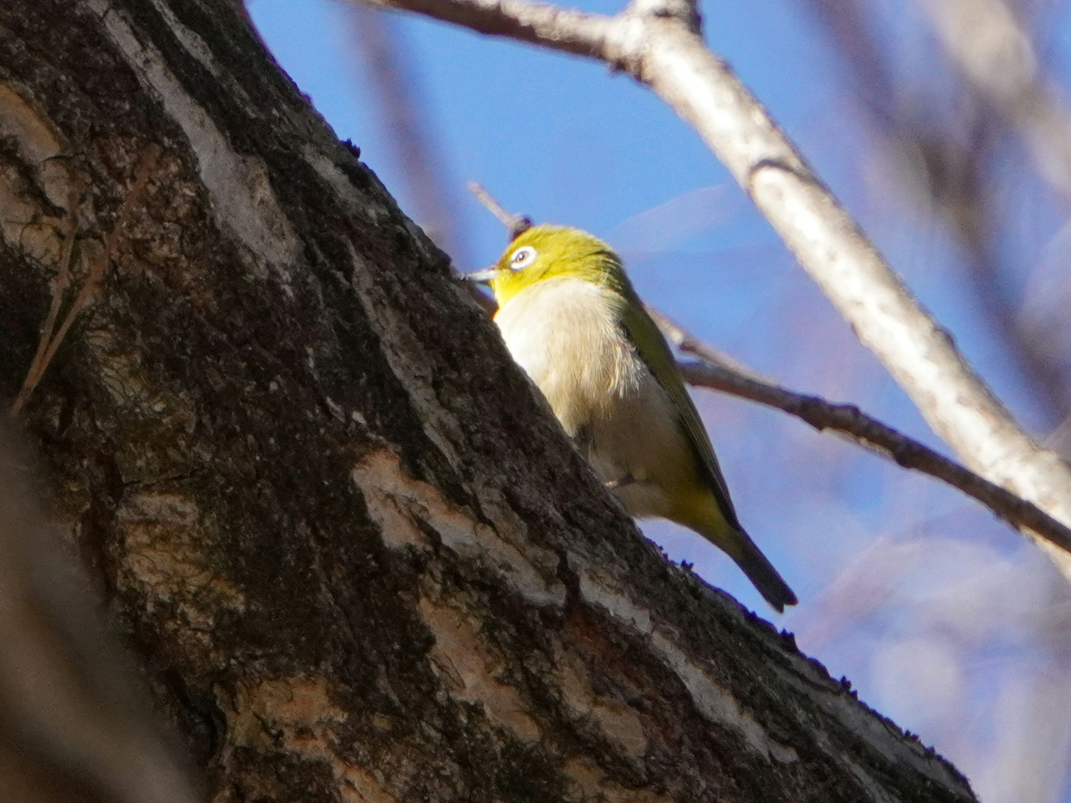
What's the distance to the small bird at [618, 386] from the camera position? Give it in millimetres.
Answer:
550
